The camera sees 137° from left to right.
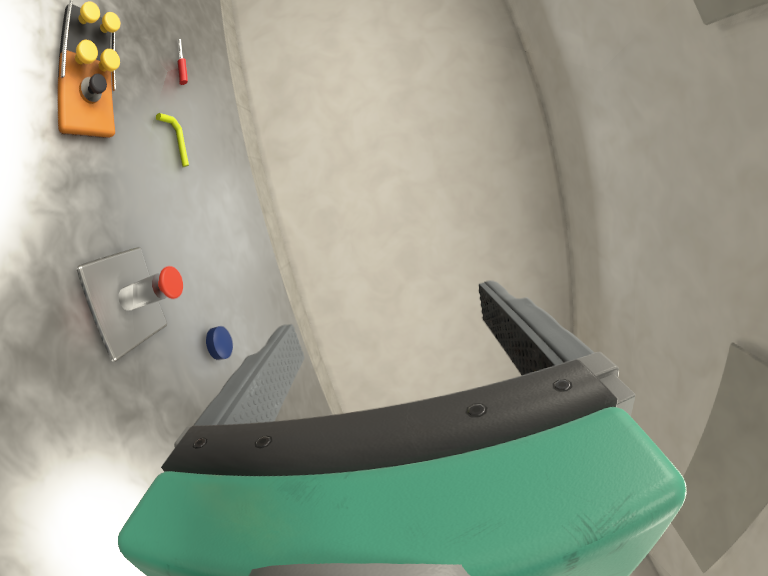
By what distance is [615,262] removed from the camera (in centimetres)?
245.2

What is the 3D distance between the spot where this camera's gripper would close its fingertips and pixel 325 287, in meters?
3.419

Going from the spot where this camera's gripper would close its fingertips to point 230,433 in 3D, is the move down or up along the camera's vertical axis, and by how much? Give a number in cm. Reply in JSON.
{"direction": "down", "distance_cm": 1.8}

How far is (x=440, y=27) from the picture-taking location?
268.0 centimetres

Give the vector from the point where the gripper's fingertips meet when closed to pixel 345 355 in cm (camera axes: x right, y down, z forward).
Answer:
(-46.5, 79.1, 358.9)

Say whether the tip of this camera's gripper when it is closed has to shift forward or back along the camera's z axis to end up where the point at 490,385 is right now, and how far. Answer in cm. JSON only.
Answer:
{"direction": "back", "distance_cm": 11.4}

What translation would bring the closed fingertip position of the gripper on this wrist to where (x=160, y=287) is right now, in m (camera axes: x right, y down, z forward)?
(-0.284, -0.021, 0.151)

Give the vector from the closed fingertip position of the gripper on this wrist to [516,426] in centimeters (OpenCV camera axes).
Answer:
(2.4, 0.7, -12.9)

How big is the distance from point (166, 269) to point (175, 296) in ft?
0.121

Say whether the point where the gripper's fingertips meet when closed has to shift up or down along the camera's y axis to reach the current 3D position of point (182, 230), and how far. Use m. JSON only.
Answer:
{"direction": "up", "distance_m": 0.136}

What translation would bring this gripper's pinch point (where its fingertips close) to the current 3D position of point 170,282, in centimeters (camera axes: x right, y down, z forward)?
(-27.6, -2.7, 16.4)

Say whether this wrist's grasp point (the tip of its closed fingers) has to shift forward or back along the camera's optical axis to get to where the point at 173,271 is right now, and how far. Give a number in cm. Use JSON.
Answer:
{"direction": "forward", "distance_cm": 17.3}

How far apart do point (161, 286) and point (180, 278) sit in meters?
0.038

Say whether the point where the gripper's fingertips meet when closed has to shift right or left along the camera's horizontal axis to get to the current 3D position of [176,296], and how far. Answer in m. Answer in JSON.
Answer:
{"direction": "left", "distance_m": 0.272}

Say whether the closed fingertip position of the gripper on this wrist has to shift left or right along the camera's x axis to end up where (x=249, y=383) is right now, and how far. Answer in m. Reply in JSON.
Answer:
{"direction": "left", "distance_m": 0.059}

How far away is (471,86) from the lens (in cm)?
288.1

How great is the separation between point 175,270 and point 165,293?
0.038 m

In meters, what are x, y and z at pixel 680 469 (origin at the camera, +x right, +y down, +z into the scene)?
(2.506, 1.534, 1.549)

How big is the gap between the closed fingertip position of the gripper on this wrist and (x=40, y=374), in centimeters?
39.4

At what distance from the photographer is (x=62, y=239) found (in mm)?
261
